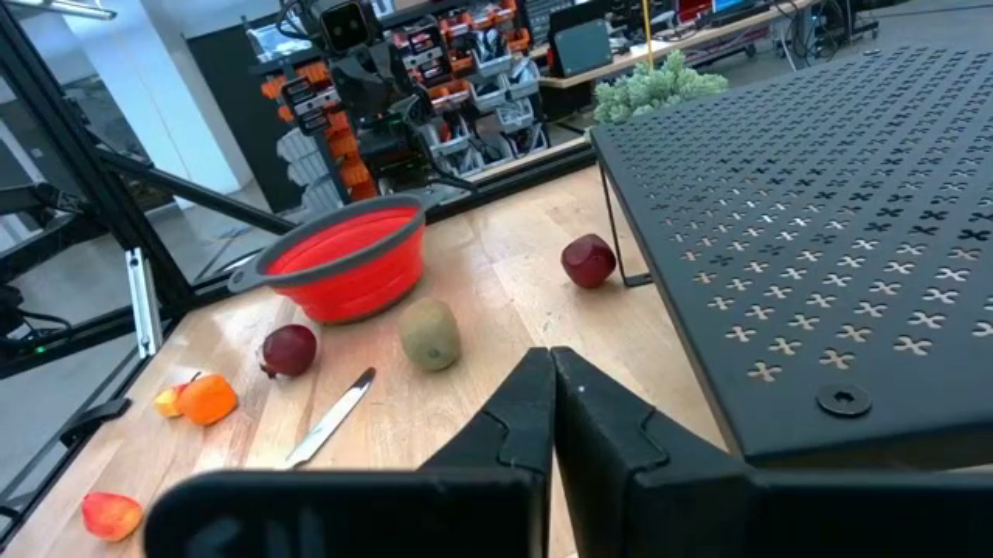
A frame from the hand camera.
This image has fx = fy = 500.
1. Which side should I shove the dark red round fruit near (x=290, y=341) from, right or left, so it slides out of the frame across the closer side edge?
Right
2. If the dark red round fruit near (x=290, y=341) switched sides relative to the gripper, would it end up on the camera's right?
Yes
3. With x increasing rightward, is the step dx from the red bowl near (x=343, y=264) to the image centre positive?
Yes
